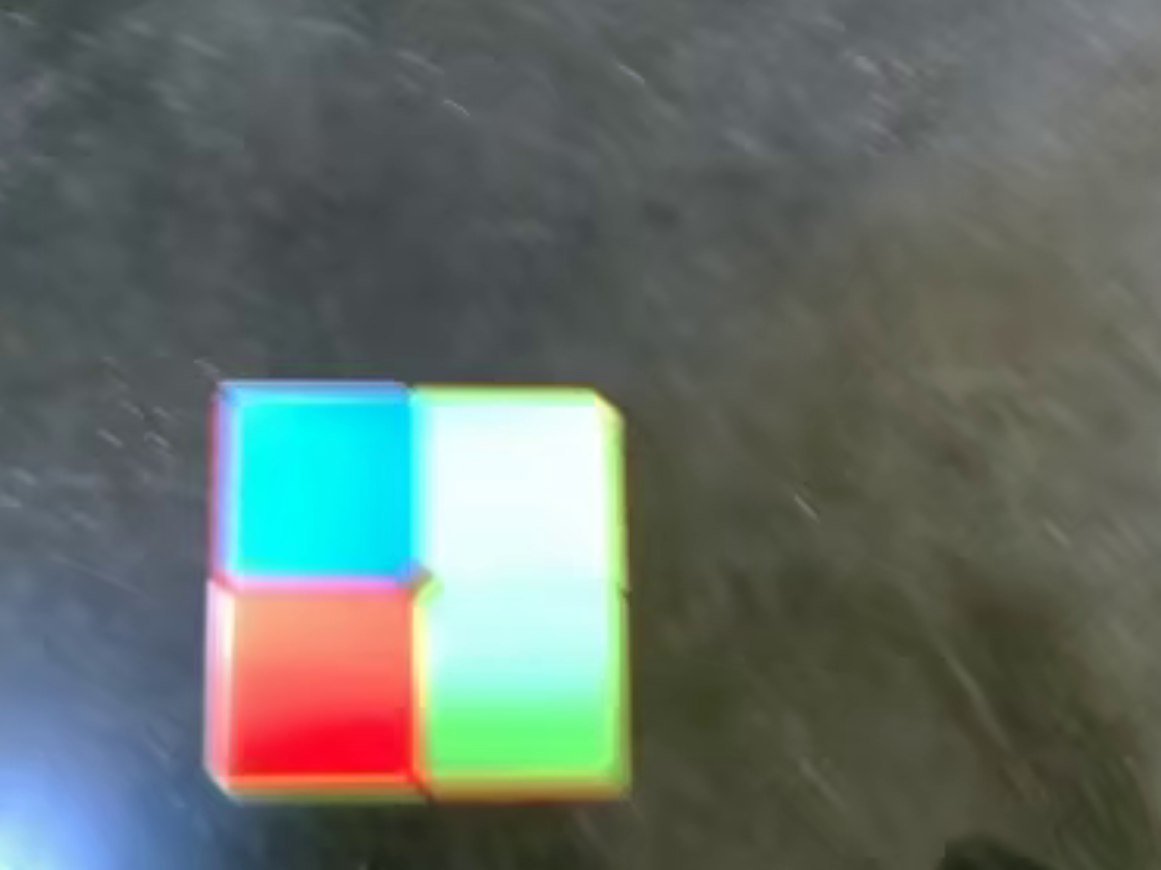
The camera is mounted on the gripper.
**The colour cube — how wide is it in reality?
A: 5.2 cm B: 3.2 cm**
A

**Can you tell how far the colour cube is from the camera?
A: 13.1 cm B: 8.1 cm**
A

